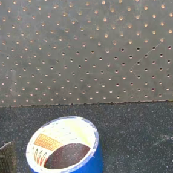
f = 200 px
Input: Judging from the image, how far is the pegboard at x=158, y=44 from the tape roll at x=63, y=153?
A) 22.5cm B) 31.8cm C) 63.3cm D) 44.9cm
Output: A) 22.5cm
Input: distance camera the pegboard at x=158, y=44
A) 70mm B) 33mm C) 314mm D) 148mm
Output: C) 314mm
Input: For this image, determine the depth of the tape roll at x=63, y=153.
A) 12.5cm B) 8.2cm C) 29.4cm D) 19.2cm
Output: C) 29.4cm
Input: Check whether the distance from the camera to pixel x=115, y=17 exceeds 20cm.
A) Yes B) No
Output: A) Yes
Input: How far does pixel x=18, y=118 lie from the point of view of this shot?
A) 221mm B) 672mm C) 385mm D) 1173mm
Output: C) 385mm
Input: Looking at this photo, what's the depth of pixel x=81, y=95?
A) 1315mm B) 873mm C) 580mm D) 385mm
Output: D) 385mm
